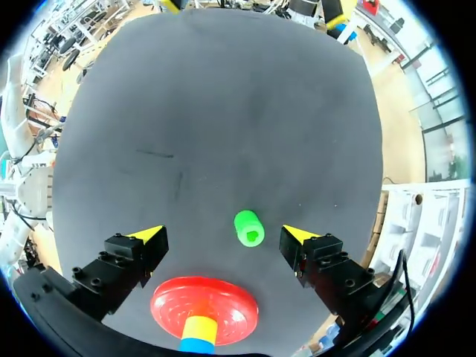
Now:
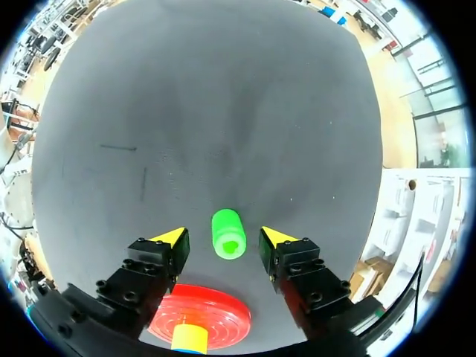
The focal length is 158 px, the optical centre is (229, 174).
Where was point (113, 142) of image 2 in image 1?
[149, 148]
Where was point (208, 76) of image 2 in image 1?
[235, 99]
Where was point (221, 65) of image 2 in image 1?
[246, 90]
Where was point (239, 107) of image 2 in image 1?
[261, 128]
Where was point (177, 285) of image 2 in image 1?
[196, 279]
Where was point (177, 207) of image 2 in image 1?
[205, 207]
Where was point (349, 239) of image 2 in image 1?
[350, 243]
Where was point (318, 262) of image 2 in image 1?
on the gripper
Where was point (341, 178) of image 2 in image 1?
[342, 189]
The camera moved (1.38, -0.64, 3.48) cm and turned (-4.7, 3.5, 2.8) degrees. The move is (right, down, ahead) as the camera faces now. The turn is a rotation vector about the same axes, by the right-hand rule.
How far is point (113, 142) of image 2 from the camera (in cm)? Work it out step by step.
In image 1: (149, 148)
Lens distortion: too large to triangulate
Depth ≈ 14.1 cm
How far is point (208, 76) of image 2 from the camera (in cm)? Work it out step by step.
In image 1: (235, 99)
Lens distortion: too large to triangulate
Depth ≈ 14.3 cm
